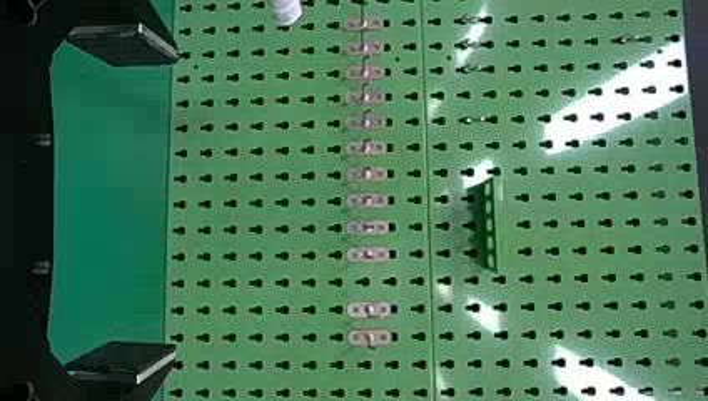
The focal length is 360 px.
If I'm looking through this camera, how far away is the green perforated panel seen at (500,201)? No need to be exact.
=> About 60 cm.
